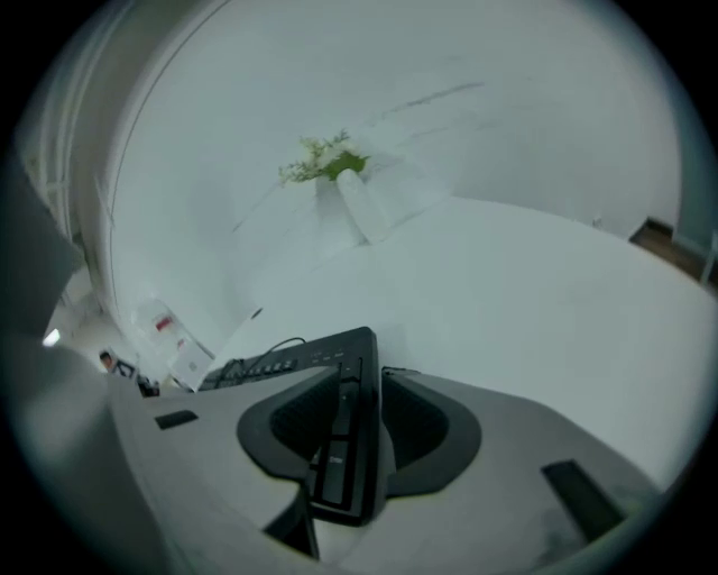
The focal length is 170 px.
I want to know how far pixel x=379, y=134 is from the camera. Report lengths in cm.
Depth: 38.8 cm.

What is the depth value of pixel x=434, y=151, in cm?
The camera is 39.2 cm from pixel x=434, y=151.

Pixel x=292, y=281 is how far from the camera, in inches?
25.6 in.

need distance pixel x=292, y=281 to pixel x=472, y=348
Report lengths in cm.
About 64.6 cm.

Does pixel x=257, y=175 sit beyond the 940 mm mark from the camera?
no

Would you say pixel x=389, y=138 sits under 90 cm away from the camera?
yes

